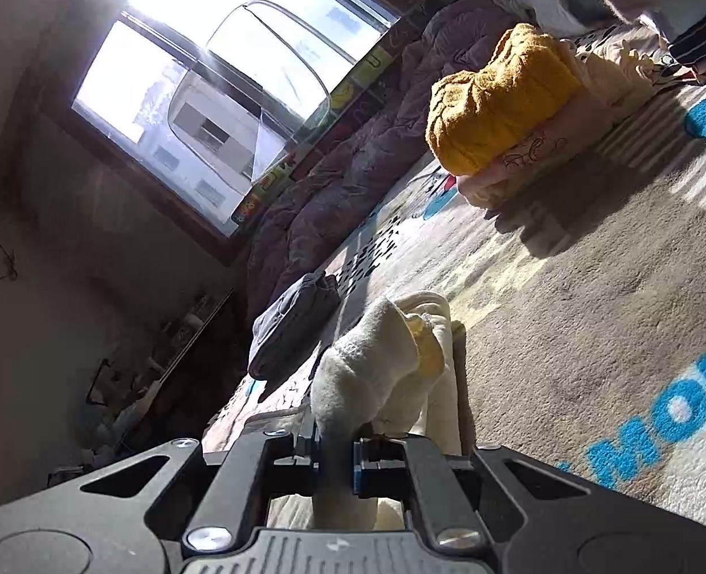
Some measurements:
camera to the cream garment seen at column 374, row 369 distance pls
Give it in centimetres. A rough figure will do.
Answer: 12 centimetres.
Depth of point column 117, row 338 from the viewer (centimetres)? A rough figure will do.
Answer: Roughly 209 centimetres from the viewpoint.
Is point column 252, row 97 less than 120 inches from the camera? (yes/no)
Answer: Yes
